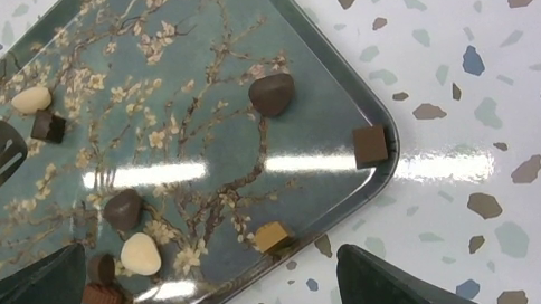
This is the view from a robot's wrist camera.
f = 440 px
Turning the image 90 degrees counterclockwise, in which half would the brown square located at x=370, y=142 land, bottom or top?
Top.

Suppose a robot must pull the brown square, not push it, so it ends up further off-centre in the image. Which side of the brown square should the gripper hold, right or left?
Right.

